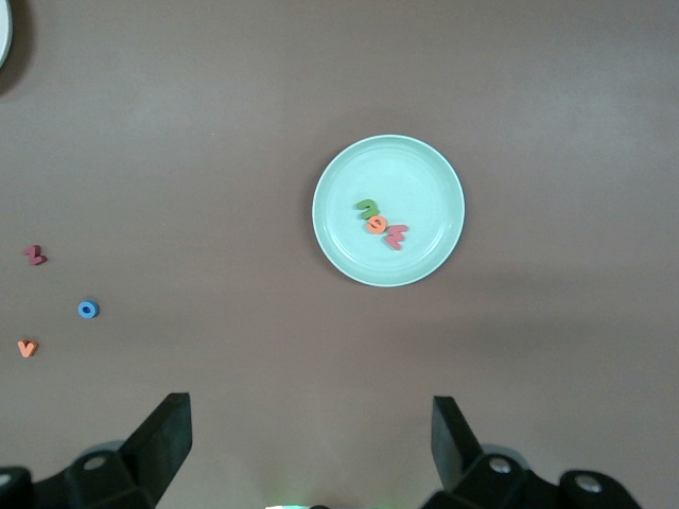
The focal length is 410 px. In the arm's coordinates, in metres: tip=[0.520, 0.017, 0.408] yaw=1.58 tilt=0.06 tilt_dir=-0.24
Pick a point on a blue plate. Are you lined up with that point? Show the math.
Blue plate: at (393, 170)
Going straight down, the gripper lands at: (335, 248)
Offset right in the picture ≈ 0.078 m
Offset up in the picture ≈ 0.103 m
Picture right, in the arm's axes = (cos(yaw), sin(yaw)) = (cos(1.58), sin(1.58)) = (-0.009, 1.000)
Picture up, in the arm's axes = (-sin(yaw), cos(yaw)) = (-1.000, -0.009)
Move = offset right · picture right + offset up · picture up = 0.078 · (-0.009, 1.000) + 0.103 · (-1.000, -0.009) = (-0.104, 0.077) m
New position = tip + move = (0.520, 0.017) + (-0.104, 0.077) = (0.416, 0.094) m
Distance to move = √((-0.104)² + 0.077²) = 0.129 m
Lined up (within 0.02 m)? 0.129 ≥ 0.02, so no
